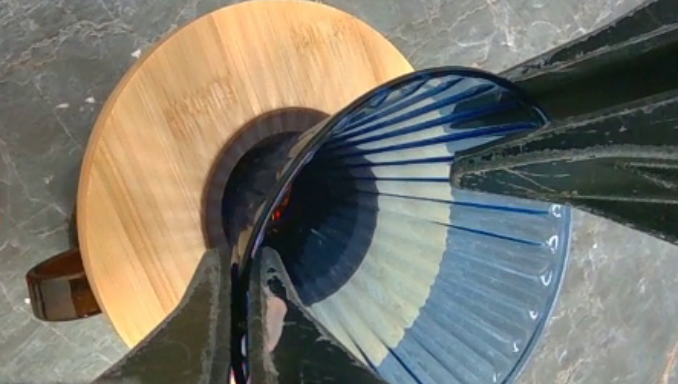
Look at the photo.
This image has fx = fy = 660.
- For this image, is the spot at pixel (395, 34) less than 15 centimetres away from the camera? Yes or no?
- no
- Is a blue ribbed dripper in the frame? Yes or no?
- yes
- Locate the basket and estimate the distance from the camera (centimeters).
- I don't see any basket in this image.
